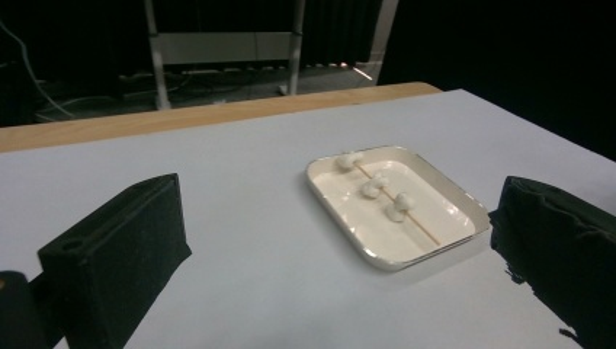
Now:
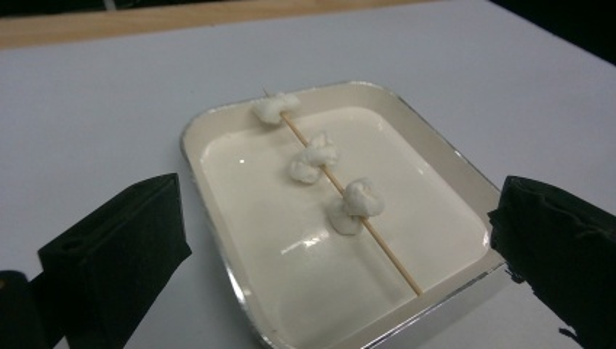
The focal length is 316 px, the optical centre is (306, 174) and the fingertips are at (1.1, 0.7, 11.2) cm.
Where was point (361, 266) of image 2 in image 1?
[406, 235]
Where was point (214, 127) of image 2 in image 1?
[318, 169]
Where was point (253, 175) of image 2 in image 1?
[342, 193]
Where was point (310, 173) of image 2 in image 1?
[374, 191]
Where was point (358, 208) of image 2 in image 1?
[404, 205]
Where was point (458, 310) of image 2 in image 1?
[459, 258]
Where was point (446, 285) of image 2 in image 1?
[453, 242]
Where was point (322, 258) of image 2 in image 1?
[386, 232]
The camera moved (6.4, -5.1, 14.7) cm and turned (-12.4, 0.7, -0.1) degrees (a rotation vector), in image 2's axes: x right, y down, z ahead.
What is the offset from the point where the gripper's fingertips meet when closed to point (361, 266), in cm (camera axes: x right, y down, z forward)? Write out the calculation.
Same point in image 1: (406, 235)
Lens distortion: small
Without the rotation = (406, 235) rotated by (12.4, -0.7, 0.1) degrees = (400, 166)
Parallax in y = 166 - 266 = -100 px
Pixels from centre = 166 - 174 = -8 px
Depth = (focal length · move down - pixels from centre · move ahead) / parallax = (316 · (-5.1) - (-8) · 14.7) / (-100) = (-1611.6 - (-117.6)) / (-100) = -1494 / (-100) = 14.9 cm
Right of the camera = (x - centre x) · depth / focal length = (361 - 306) · 14.9 / 316 = 2.6 cm
Down from the camera = (y - centre y) · depth / focal length = (266 - 174) · 14.9 / 316 = 4.3 cm
Offset = (right, down, depth) - fingertips = (2.6, 4.3, 14.9) - (1.1, 0.7, 11.2) = (1.5, 3.6, 3.7) cm
Between the fingers? no
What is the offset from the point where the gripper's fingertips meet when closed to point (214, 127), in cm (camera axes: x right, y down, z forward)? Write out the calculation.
Same point in image 1: (318, 169)
Lens distortion: small
Without the rotation = (318, 169) rotated by (12.4, -0.7, 0.1) degrees = (314, 99)
Parallax in x = 314 - 214 = 100 px
Pixels from centre = 314 - 306 = 8 px
Depth = (focal length · move right - pixels from centre · move ahead) / parallax = (316 · 6.4 - 8 · 14.7) / 100 = (2022.4 - 117.6) / 100 = 1904.8 / 100 = 19.0 cm
Right of the camera = (x - centre x) · depth / focal length = (214 - 306) · 19.0 / 316 = -5.5 cm
Down from the camera = (y - centre y) · depth / focal length = (127 - 174) · 19.0 / 316 = -2.8 cm
Offset = (right, down, depth) - fingertips = (-5.5, -2.8, 19.0) - (1.1, 0.7, 11.2) = (-6.6, -3.5, 7.8) cm
Between the fingers? no
